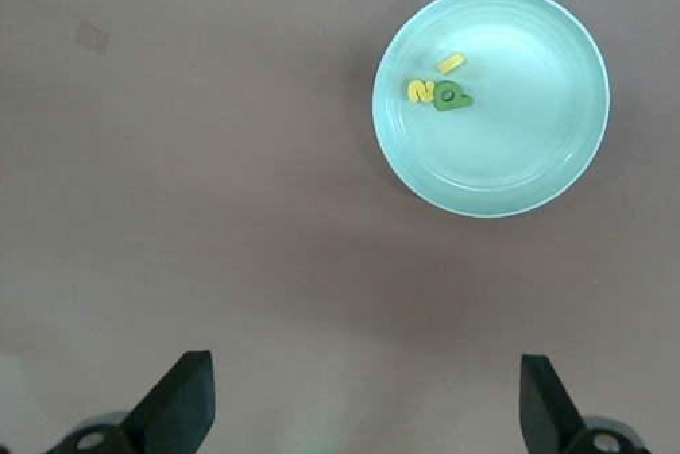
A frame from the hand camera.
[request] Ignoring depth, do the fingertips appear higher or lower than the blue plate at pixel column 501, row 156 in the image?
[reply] lower
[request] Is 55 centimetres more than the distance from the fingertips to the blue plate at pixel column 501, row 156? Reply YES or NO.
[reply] YES
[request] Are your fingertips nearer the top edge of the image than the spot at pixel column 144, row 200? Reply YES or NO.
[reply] NO
